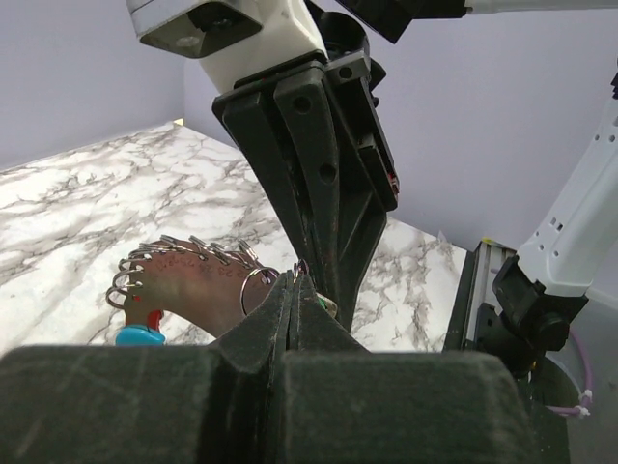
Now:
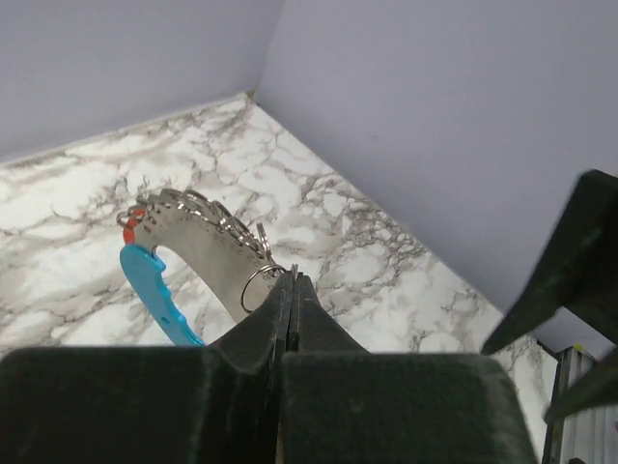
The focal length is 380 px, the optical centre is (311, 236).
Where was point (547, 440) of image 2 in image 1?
[458, 296]
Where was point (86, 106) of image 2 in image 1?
[38, 131]
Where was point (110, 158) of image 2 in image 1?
[63, 166]
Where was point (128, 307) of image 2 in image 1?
[84, 244]
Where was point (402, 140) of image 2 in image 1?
hidden
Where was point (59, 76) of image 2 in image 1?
[12, 106]
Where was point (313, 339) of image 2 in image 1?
on the gripper
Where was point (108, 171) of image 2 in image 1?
[62, 173]
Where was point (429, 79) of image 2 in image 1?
hidden
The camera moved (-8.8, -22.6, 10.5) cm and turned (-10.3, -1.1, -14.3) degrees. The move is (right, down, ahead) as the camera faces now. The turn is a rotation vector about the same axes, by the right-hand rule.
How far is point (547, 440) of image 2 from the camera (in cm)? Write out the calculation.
Same point in image 1: (458, 296)
Lens distortion: small
Corrected for the turn = (458, 296) rotated by (10.3, 1.1, 14.3) degrees = (453, 263)
Disparity in y = 263 - 440 = -177 px
Pixels from centre = 263 - 236 = 27 px
Depth = (focal length * move down - pixels from centre * move ahead) / disparity = (380 * (-22.6) - 27 * 10.5) / (-177) = (-8588 - 283.5) / (-177) = -8871.5 / (-177) = 50.1 cm
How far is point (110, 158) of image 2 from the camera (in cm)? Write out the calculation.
Same point in image 1: (63, 166)
Lens distortion: small
Corrected for the turn = (63, 166) rotated by (10.3, 1.1, 14.3) degrees = (92, 31)
Disparity in y = 31 - 158 = -127 px
Pixels from centre = 31 - 236 = -205 px
Depth = (focal length * move down - pixels from centre * move ahead) / disparity = (380 * (-22.6) - (-205) * 10.5) / (-127) = (-8588 - (-2152.5)) / (-127) = -6435.5 / (-127) = 50.7 cm
